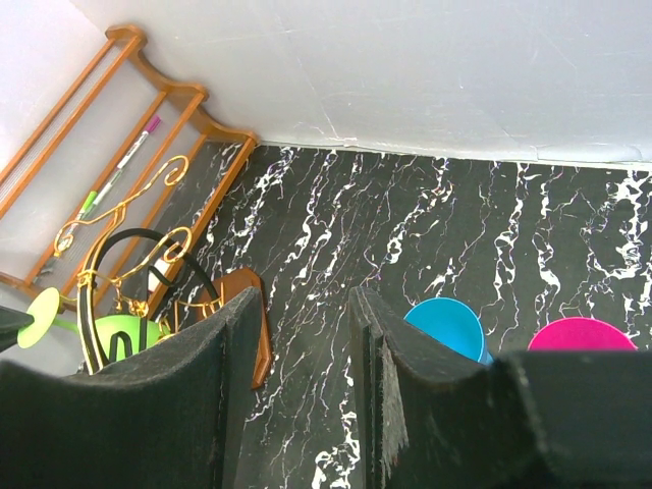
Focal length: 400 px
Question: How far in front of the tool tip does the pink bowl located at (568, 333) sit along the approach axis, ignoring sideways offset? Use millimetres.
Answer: 75 mm

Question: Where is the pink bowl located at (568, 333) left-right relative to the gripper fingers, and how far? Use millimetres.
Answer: 218 mm right

